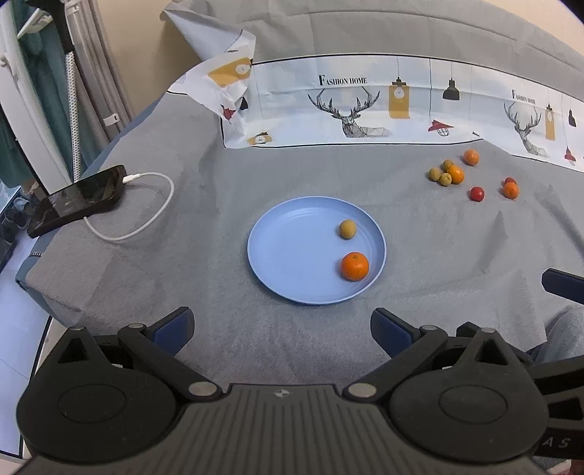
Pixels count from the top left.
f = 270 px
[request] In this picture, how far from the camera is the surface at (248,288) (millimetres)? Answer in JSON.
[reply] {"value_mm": 361}
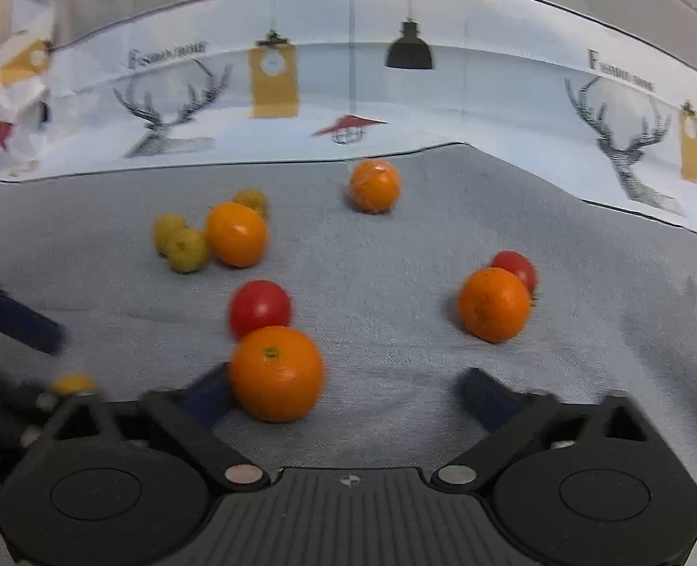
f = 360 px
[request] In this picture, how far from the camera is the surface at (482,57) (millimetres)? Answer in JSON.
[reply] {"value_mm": 338}
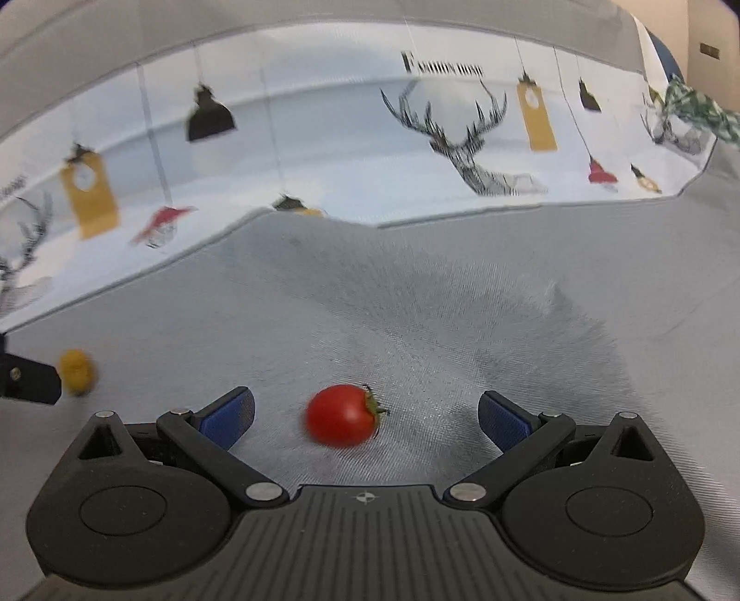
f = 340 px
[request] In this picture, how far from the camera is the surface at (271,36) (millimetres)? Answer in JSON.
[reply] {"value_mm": 275}
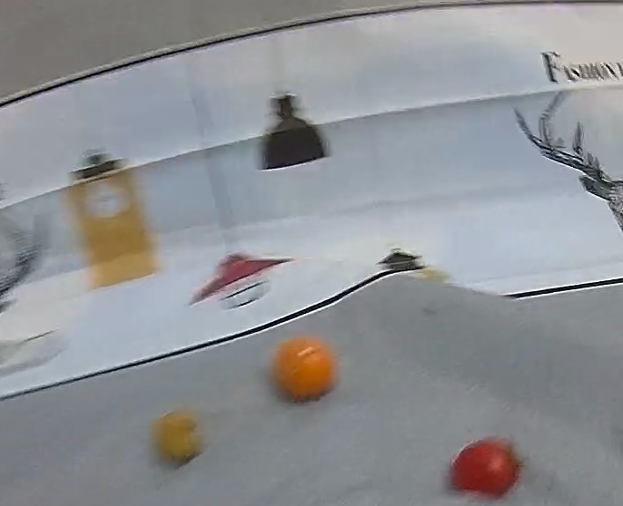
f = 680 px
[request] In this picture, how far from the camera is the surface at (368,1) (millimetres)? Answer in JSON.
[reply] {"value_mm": 546}
